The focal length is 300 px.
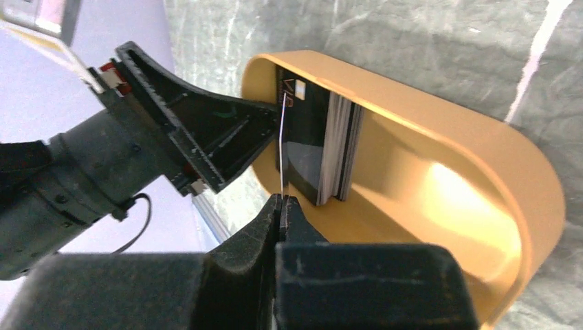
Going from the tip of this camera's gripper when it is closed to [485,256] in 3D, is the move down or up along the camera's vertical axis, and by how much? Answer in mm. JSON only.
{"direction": "down", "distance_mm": 25}

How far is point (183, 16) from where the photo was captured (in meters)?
0.404

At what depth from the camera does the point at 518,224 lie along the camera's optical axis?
8.6 cm

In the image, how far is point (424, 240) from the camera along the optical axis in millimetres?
165

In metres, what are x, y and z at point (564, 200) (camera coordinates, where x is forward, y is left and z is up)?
(0.110, -0.100, -0.014)

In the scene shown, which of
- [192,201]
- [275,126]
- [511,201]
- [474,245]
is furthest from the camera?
[192,201]

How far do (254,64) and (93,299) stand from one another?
177 millimetres

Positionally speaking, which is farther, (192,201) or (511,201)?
(192,201)

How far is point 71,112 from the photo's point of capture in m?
0.467

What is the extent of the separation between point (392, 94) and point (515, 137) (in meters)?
0.050

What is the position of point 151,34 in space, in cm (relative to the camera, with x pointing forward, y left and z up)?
(48.4, 23.8, 21.1)

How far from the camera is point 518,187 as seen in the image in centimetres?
9.0

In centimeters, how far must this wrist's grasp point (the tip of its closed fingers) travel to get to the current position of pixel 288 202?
1.7

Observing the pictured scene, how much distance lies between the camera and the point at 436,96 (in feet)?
0.456

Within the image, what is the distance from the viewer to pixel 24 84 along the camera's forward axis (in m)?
0.420

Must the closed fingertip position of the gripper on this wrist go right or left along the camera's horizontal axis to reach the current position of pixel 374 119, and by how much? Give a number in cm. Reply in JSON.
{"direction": "right", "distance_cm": 5.0}

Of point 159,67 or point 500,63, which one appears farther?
point 159,67

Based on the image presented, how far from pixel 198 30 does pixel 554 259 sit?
15.55 inches

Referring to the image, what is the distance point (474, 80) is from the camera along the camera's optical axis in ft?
0.415

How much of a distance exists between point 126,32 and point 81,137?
1.209ft

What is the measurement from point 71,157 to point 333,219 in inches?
6.41

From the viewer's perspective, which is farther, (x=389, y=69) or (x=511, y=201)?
(x=389, y=69)

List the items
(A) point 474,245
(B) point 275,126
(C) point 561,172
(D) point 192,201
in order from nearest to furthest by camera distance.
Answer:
1. (C) point 561,172
2. (A) point 474,245
3. (B) point 275,126
4. (D) point 192,201

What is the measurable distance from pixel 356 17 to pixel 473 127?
9.5 centimetres

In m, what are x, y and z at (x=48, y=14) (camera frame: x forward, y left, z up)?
(0.155, 0.131, 0.078)

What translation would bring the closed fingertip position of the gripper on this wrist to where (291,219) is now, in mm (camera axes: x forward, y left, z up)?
(-42, -4, -2)

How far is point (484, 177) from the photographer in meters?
0.131
